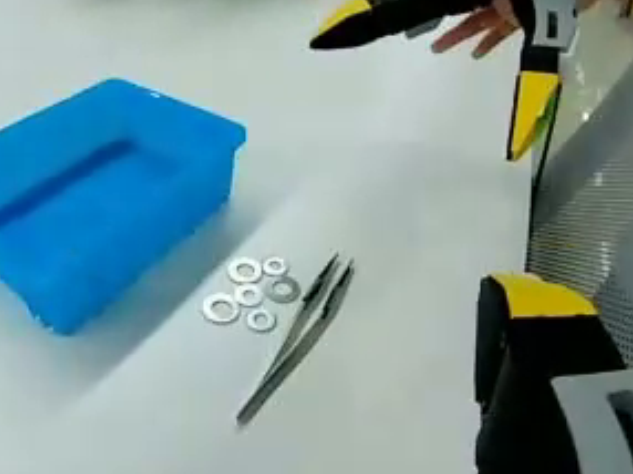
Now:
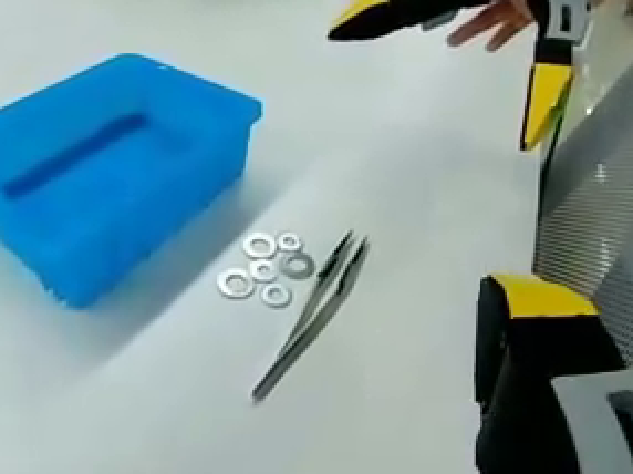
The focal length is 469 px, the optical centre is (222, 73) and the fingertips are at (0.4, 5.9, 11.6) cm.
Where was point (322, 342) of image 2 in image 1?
[308, 365]
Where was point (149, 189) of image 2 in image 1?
[134, 215]
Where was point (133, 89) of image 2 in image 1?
[118, 115]
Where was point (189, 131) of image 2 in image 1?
[175, 157]
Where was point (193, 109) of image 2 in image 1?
[178, 135]
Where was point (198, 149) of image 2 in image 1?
[183, 174]
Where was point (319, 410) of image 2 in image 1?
[306, 432]
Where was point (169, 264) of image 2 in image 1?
[155, 290]
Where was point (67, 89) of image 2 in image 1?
[52, 116]
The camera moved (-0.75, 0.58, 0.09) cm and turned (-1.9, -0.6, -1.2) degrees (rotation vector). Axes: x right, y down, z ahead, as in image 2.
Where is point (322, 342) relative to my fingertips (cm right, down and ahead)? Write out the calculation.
Match in image 1: (308, 365)
Lens distortion: too large to triangulate
Estimated depth ≈ 19.4 cm
Right of the camera ≈ 4.8 cm
Down from the camera ≈ 12.9 cm
Offset = (right, down, depth) - fingertips = (4.8, 12.9, 19.4) - (0.4, 5.9, 11.6) = (4.4, 7.0, 7.8) cm
If I closed now, would that point be between the fingertips? no
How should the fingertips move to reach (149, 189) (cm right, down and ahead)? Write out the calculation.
Match in image 1: (134, 215)
Lens distortion: too large to triangulate
Estimated depth ≈ 21.8 cm
Right of the camera ≈ -3.5 cm
Down from the camera ≈ 5.5 cm
Offset = (right, down, depth) - fingertips = (-3.5, 5.5, 21.8) - (0.4, 5.9, 11.6) = (-3.9, -0.4, 10.2) cm
If I closed now, would that point be between the fingertips? no
